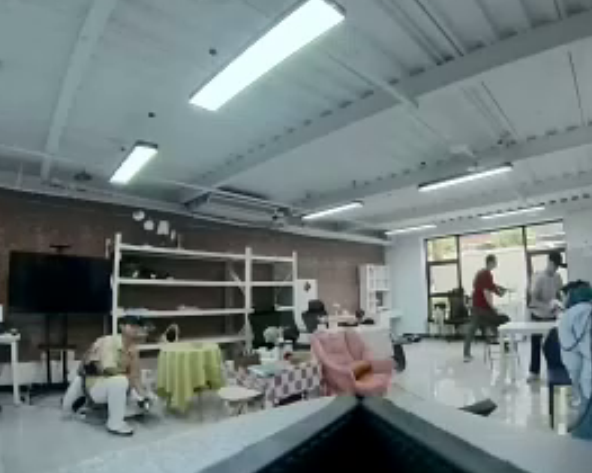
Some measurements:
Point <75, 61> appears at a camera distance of 195 cm.
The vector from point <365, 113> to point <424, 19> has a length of 100 cm.
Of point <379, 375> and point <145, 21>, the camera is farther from point <379, 375>.
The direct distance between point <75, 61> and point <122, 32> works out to 36 cm.
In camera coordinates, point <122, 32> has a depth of 198 cm.
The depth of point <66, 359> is 387 cm.
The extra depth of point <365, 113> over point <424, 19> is 93 cm.
